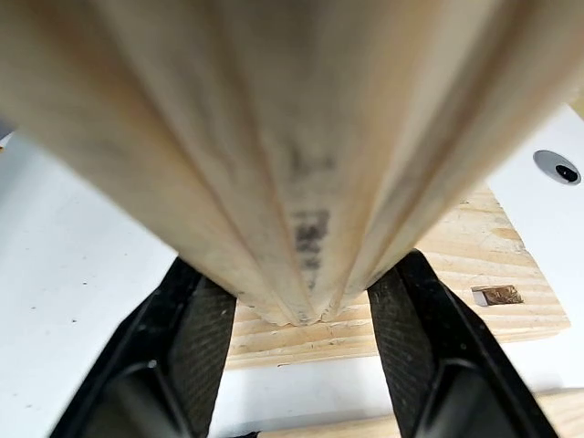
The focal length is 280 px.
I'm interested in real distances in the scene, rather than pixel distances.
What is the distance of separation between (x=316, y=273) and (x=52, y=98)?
56 millimetres

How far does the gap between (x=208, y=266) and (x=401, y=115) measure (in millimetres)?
50

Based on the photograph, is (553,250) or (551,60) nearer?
(551,60)

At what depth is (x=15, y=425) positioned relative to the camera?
0.139m

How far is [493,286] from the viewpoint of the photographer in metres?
0.202

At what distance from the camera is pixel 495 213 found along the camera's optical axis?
23.7cm

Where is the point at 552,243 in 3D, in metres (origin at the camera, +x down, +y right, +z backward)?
(0.015, 0.244, -0.264)

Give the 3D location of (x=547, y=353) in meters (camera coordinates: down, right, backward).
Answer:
(0.092, 0.183, -0.200)

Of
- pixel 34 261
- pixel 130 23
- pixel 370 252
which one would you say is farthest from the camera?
pixel 34 261

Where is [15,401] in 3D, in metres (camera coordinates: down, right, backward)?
(0.093, -0.151, -0.144)

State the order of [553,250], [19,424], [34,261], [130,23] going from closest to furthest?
[130,23] → [19,424] → [34,261] → [553,250]

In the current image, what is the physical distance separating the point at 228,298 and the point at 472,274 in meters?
0.193

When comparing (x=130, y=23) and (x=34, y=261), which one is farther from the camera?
(x=34, y=261)

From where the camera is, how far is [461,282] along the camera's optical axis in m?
0.199

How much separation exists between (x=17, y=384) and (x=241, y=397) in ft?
0.401

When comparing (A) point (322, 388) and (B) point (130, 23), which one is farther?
(A) point (322, 388)

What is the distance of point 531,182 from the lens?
30.8 centimetres

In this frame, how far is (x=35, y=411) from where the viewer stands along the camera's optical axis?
0.144m

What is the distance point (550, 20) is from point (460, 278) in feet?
0.643

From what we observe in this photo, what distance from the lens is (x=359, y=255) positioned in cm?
6.3

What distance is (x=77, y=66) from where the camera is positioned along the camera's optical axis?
3.7cm

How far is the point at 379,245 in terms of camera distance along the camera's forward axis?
0.061m

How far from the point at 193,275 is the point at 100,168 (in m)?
0.030
